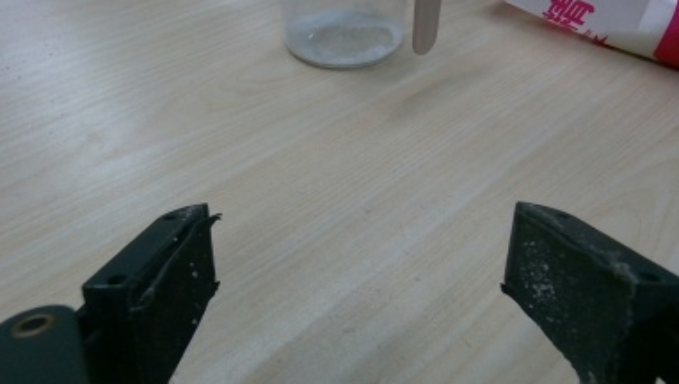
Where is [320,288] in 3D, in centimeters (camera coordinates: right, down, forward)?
(-0.7, 3.5, 14.0)

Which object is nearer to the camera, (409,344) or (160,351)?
(160,351)

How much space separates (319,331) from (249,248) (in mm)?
44

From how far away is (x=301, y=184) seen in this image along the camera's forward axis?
17.4cm

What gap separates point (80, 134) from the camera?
196 mm

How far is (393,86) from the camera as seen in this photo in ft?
0.747

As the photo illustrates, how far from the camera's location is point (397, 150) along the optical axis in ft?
0.624

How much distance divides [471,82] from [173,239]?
0.670ft

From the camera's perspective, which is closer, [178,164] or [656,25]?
[178,164]

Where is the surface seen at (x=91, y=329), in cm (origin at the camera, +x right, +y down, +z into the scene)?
(-4.1, 2.3, 6.2)

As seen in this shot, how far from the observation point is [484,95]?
0.728 ft

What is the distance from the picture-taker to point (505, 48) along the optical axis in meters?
0.258

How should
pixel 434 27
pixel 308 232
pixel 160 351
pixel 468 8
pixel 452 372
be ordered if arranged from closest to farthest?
1. pixel 160 351
2. pixel 452 372
3. pixel 308 232
4. pixel 434 27
5. pixel 468 8

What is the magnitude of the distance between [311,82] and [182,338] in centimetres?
17.9

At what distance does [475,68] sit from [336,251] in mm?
159

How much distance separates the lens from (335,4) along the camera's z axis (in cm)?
21.1

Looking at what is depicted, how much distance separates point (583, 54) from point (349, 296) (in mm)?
231

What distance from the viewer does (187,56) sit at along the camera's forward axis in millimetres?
249

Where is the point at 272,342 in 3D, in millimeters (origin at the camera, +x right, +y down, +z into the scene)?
(-22, 50, 127)

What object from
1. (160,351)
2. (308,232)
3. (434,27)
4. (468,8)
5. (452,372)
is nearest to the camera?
(160,351)

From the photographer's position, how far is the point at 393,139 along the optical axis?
195mm

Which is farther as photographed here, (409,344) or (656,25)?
(656,25)

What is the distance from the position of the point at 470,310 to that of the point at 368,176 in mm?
72
